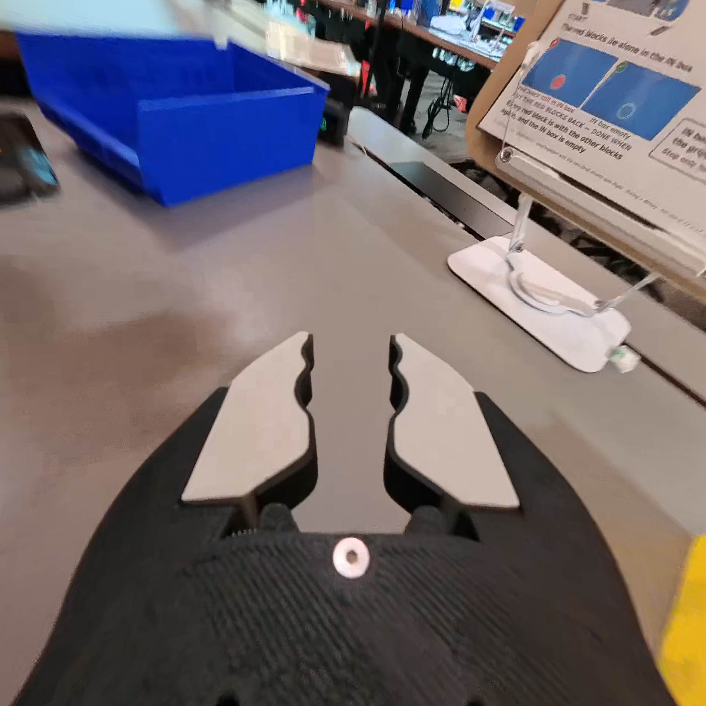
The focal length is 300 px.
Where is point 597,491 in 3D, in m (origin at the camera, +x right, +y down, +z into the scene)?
(0.206, 0.116, 0.250)

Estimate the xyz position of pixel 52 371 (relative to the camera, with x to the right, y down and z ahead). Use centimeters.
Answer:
(-22.2, 1.4, 21.8)

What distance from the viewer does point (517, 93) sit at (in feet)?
0.924

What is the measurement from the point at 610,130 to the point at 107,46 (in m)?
0.573

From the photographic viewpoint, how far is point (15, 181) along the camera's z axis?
311 millimetres

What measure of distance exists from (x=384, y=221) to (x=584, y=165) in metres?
0.245

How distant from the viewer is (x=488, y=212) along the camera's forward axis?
1.765 ft

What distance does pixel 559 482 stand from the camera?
0.221 ft

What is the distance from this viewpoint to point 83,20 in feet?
1.616

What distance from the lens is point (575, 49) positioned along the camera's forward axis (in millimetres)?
253

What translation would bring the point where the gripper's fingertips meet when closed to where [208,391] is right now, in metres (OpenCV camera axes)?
(-0.114, 0.037, 0.088)

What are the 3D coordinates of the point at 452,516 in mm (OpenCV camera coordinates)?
(22, 36, 64)

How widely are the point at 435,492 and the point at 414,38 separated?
94.06 inches

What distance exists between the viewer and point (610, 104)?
0.243 metres

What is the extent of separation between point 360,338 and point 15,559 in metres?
0.266

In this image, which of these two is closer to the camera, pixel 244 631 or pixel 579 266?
pixel 244 631

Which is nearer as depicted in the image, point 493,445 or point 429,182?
point 493,445

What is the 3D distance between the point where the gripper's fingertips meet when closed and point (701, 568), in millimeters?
306

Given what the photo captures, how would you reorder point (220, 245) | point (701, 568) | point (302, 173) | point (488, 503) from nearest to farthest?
point (488, 503) < point (701, 568) < point (220, 245) < point (302, 173)

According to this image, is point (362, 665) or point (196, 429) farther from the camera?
point (196, 429)

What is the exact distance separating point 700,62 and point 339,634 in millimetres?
393

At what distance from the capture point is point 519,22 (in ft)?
5.343

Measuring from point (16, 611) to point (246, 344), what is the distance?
0.195 meters

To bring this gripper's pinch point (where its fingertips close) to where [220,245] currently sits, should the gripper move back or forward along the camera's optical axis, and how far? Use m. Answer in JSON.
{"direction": "forward", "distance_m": 0.192}

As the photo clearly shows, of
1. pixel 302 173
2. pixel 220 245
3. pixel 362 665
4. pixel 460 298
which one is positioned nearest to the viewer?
pixel 362 665

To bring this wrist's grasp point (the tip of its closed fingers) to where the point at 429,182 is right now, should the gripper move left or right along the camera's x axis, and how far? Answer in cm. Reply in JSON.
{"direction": "right", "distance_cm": 14.5}

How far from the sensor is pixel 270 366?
0.342ft
